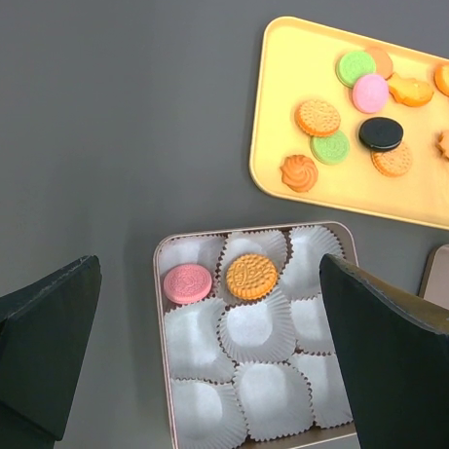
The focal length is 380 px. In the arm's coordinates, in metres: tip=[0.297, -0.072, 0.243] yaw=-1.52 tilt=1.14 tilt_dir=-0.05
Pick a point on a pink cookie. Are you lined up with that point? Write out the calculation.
Pink cookie: pixel (369, 89)
Where the gripper would land if lowered straight down: (163, 294)
Offset right in the image ~ 0.228 m
Offset up in the image ~ 0.234 m
Image right, in the arm's axes = (cos(yaw), sin(yaw)) = (cos(-1.52), sin(-1.52)) = (0.051, -0.999)
Image up, in the arm's axes = (-sin(yaw), cos(yaw)) = (0.999, 0.051)
Move = offset right * image right + offset up * image up = 0.228 * (0.051, -0.999) + 0.234 * (0.999, 0.051) = (0.245, -0.216) m
Target = tip + move = (0.297, -0.072) + (0.245, -0.216) = (0.542, -0.288) m
Distance to move = sqrt(0.245**2 + (-0.216)**2) = 0.327 m
Lined up (within 0.02 m)? 0.327 >= 0.02, so no
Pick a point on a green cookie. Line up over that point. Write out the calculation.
Green cookie: pixel (354, 64)
Where the gripper would land if lowered straight down: (163, 294)
Offset right in the image ~ 0.215 m
Offset up in the image ~ 0.267 m
Image right, in the arm's axes = (cos(yaw), sin(yaw)) = (cos(-1.52), sin(-1.52)) = (0.051, -0.999)
Image up, in the arm's axes = (-sin(yaw), cos(yaw)) = (0.999, 0.051)
Move = offset right * image right + offset up * image up = 0.215 * (0.051, -0.999) + 0.267 * (0.999, 0.051) = (0.278, -0.201) m
Target = tip + move = (0.297, -0.072) + (0.278, -0.201) = (0.575, -0.273) m
Distance to move = sqrt(0.278**2 + (-0.201)**2) = 0.343 m
Lined up already (within 0.02 m)? 0.343 >= 0.02, so no
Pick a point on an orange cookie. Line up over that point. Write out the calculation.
Orange cookie: pixel (317, 117)
Where the gripper would land if lowered straight down: (163, 294)
Offset right in the image ~ 0.161 m
Offset up in the image ~ 0.192 m
Image right, in the arm's axes = (cos(yaw), sin(yaw)) = (cos(-1.52), sin(-1.52)) = (0.051, -0.999)
Image up, in the arm's axes = (-sin(yaw), cos(yaw)) = (0.999, 0.051)
Move = offset right * image right + offset up * image up = 0.161 * (0.051, -0.999) + 0.192 * (0.999, 0.051) = (0.200, -0.151) m
Target = tip + move = (0.297, -0.072) + (0.200, -0.151) = (0.497, -0.223) m
Distance to move = sqrt(0.200**2 + (-0.151)**2) = 0.251 m
Lined up already (within 0.02 m)? 0.251 >= 0.02, so no
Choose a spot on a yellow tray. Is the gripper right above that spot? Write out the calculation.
Yellow tray: pixel (302, 50)
Where the gripper would land if lowered straight down: (163, 294)
Offset right in the image ~ 0.155 m
Offset up in the image ~ 0.285 m
Image right, in the arm's axes = (cos(yaw), sin(yaw)) = (cos(-1.52), sin(-1.52)) = (0.051, -0.999)
Image up, in the arm's axes = (-sin(yaw), cos(yaw)) = (0.999, 0.051)
Move = offset right * image right + offset up * image up = 0.155 * (0.051, -0.999) + 0.285 * (0.999, 0.051) = (0.293, -0.140) m
Target = tip + move = (0.297, -0.072) + (0.293, -0.140) = (0.590, -0.212) m
Distance to move = sqrt(0.293**2 + (-0.140)**2) = 0.325 m
Lined up (within 0.02 m)? 0.325 >= 0.02, so no
